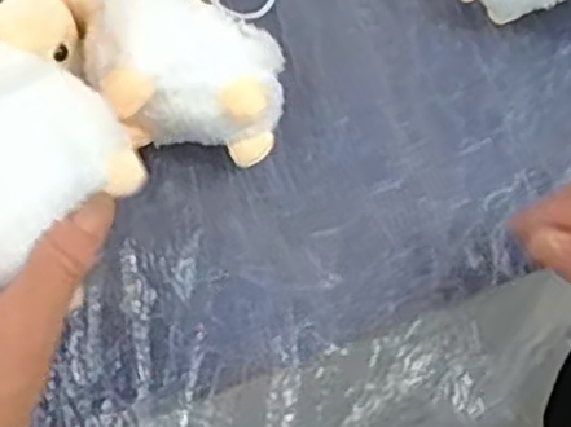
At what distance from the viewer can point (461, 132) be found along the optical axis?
414 millimetres

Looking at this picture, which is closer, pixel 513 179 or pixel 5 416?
pixel 5 416

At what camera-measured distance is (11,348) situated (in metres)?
0.31

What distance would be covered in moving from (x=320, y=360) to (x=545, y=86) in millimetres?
176

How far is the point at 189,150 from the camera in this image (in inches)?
16.22

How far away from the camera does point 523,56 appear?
0.44 m

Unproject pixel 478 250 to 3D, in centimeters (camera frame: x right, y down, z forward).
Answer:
(8.5, 1.6, 39.0)

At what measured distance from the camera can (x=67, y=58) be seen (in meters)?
0.39

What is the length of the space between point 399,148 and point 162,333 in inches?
5.25

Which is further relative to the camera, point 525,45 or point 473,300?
point 525,45

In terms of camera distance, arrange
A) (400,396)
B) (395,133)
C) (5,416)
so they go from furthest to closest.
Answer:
(395,133)
(400,396)
(5,416)

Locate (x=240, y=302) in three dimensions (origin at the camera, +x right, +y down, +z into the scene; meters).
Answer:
(-0.019, 0.037, 0.382)

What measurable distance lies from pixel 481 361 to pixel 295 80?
15.7cm

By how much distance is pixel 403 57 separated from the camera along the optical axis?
42.9cm

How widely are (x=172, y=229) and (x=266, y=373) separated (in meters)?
0.08

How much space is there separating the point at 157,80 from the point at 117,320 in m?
0.10

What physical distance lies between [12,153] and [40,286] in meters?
0.05

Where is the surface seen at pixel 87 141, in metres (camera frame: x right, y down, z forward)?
(-0.073, -0.027, 0.332)

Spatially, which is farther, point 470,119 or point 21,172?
point 470,119

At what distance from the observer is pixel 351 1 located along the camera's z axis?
444 millimetres

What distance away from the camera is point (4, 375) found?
1.011 ft

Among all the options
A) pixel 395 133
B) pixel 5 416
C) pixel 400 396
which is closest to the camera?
pixel 5 416

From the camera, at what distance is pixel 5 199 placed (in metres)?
0.33
